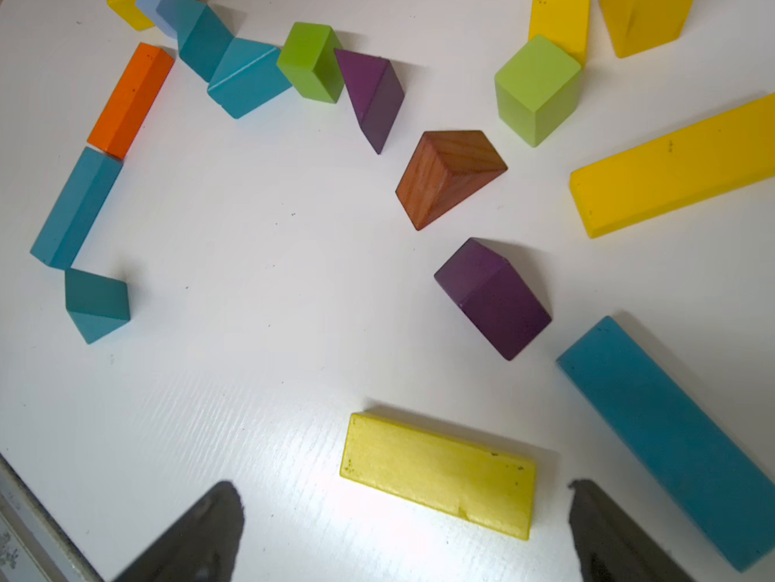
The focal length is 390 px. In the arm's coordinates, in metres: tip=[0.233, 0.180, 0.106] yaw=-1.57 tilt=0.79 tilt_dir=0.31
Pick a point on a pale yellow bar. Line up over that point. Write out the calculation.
Pale yellow bar: pixel (439, 472)
Spot straight below the gripper: (457, 460)
Offset right in the image ≈ -0.008 m
Offset up in the image ≈ -0.005 m
Image right, in the arm's axes = (cos(yaw), sin(yaw)) = (cos(-1.57), sin(-1.57)) = (0.001, -1.000)
Image up, in the arm's axes = (-sin(yaw), cos(yaw)) = (1.000, 0.001)
Move = offset right × image right + offset up × image up = -0.008 × (0.001, -1.000) + (-0.005) × (1.000, 0.001) = (-0.005, 0.008) m
Goal = tip + move = (0.233, 0.180) + (-0.005, 0.008) = (0.228, 0.188) m
Distance to move = √((-0.005)² + 0.008²) = 0.009 m
Already lined up (within 0.02 m)? 0.009 < 0.02, so yes
